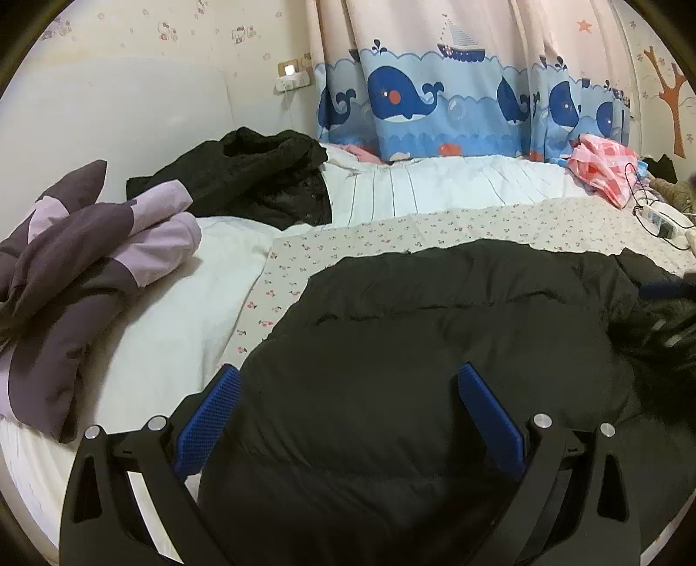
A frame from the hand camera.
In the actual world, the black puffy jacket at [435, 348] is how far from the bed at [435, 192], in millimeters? About 641 millimeters, straight-line.
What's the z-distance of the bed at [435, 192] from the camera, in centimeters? Roughly 67.1 centimeters from the viewpoint.
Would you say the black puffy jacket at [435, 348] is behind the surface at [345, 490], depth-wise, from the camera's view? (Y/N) Y.
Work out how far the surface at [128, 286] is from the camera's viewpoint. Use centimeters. Depth: 19.4 centimeters.
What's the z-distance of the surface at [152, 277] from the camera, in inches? Depth: 9.3 inches.
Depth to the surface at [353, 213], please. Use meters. Its depth is about 0.676 meters.
